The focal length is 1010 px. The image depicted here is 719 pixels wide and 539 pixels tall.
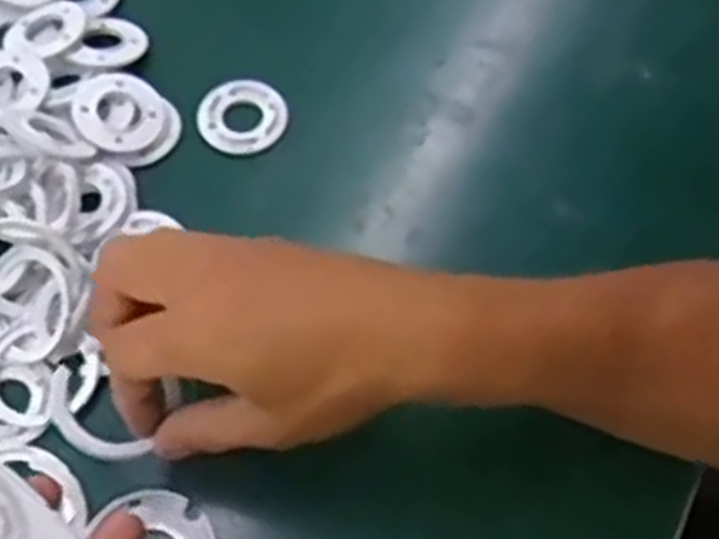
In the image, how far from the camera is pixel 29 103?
0.507 metres

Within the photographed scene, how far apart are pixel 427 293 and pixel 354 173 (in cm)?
16.8

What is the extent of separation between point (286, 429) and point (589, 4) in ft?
1.041

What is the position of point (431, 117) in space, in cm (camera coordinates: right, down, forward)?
(3.7, -7.8, 51.6)

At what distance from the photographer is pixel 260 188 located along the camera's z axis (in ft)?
1.686

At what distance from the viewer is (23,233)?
1.472 ft

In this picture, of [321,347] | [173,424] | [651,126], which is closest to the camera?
[321,347]

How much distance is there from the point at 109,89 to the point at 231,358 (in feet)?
0.726

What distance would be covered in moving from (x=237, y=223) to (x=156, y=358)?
0.534 ft

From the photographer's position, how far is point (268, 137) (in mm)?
515

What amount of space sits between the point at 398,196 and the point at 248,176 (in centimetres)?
7.8

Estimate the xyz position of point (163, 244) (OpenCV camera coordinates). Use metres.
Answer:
(-0.074, -0.009, 0.381)

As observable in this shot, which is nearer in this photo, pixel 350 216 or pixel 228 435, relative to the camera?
pixel 228 435

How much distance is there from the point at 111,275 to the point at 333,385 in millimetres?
97

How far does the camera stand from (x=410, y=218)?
0.497m

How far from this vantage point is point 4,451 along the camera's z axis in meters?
0.435

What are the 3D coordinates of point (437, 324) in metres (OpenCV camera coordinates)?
(0.027, 0.019, 0.352)

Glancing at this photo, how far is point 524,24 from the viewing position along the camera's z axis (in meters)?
0.548

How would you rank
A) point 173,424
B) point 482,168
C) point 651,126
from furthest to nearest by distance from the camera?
point 651,126, point 482,168, point 173,424

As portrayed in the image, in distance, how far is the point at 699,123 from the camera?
0.541 m

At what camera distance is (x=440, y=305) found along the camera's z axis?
1.163ft

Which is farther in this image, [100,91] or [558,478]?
[100,91]

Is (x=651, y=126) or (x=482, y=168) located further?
(x=651, y=126)
